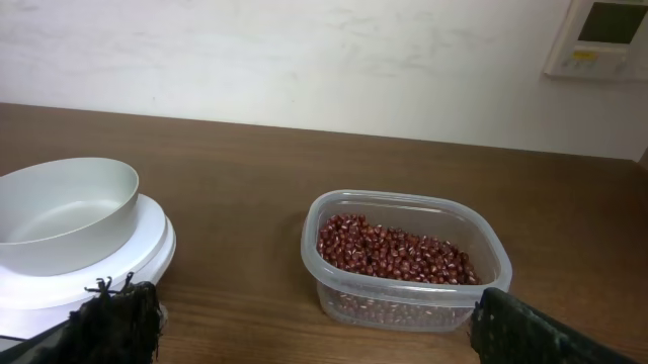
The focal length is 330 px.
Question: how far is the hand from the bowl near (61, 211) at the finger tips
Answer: ~326 mm

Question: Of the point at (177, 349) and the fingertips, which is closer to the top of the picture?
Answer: the fingertips

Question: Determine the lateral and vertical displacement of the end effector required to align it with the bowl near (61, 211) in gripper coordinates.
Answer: left: 248 mm and down: 83 mm

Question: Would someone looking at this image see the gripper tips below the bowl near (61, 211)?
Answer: yes

